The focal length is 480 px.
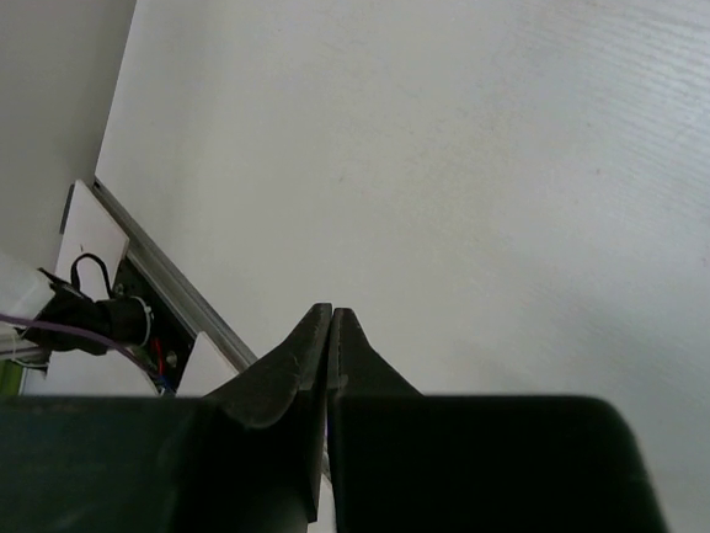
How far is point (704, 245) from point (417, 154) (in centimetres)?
19.5

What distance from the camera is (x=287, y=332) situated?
1.529 ft

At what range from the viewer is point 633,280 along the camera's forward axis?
0.917 ft

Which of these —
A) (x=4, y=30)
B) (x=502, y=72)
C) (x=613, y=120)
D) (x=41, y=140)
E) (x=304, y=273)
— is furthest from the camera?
(x=41, y=140)

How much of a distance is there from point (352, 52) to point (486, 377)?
0.938ft

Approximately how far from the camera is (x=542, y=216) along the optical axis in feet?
1.024

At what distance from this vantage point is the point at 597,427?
0.034 metres

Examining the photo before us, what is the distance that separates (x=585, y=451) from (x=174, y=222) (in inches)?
24.11

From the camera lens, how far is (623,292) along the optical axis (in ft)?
0.928

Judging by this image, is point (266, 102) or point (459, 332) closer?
point (459, 332)

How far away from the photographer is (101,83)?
0.714 meters

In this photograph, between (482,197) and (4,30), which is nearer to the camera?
(482,197)

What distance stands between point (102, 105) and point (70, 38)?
0.101 meters

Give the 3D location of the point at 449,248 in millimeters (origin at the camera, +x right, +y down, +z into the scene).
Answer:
(69, -14, 354)

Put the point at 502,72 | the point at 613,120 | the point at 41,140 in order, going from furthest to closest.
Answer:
the point at 41,140, the point at 502,72, the point at 613,120

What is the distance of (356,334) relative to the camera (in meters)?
0.117

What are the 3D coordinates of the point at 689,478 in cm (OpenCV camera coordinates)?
(18.4, 11.6, 26.3)

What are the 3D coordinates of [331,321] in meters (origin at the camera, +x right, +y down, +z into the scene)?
(-0.006, 0.014, 0.127)

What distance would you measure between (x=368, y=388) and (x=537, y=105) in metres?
0.286

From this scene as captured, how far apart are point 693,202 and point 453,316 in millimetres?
163

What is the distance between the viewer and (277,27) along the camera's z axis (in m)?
0.468

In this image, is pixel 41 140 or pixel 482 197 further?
pixel 41 140

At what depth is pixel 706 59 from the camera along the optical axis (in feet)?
0.839
